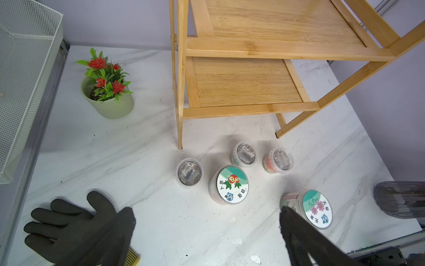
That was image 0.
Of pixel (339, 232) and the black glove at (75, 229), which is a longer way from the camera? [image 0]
pixel (339, 232)

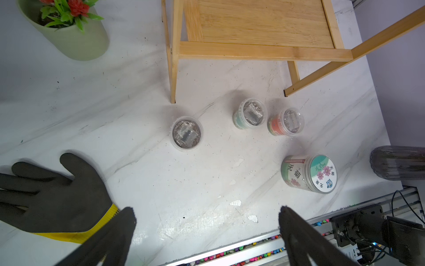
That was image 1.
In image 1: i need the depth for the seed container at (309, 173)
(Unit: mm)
329

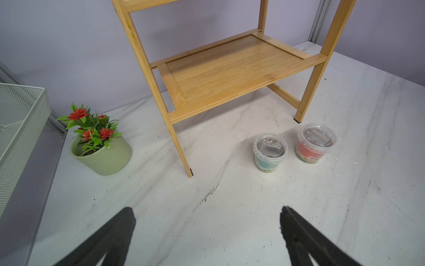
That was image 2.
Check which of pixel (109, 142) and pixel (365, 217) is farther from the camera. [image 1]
pixel (365, 217)

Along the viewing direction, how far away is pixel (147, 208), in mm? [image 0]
373

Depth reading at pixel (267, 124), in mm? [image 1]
421

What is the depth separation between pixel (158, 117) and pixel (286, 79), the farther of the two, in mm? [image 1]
116

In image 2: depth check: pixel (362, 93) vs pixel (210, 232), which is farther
pixel (362, 93)

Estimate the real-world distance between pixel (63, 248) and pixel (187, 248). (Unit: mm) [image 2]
257

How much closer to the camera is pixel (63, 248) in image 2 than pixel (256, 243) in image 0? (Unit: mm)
83

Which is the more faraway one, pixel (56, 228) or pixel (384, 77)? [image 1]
pixel (384, 77)

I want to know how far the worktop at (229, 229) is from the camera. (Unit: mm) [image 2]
287

